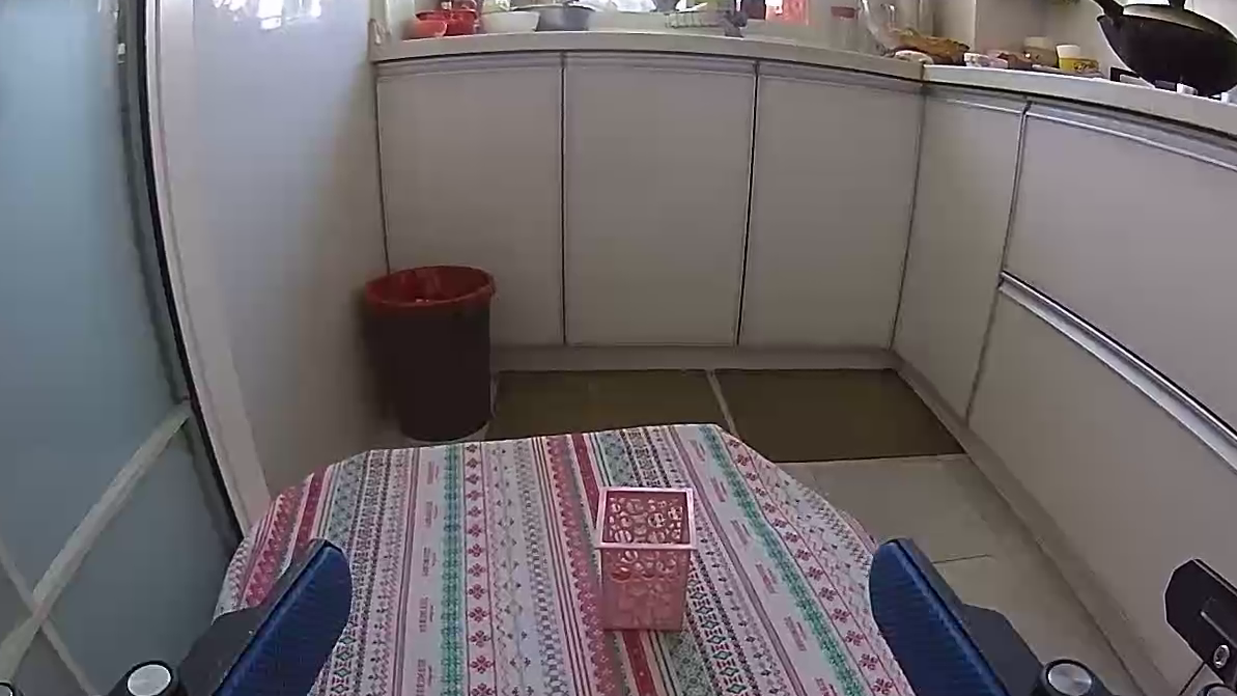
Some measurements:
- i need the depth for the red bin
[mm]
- 1119 mm
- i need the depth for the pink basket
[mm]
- 537 mm
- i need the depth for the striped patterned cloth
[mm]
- 455 mm
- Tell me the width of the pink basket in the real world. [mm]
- 69 mm
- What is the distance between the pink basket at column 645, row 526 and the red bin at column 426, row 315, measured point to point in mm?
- 724 mm
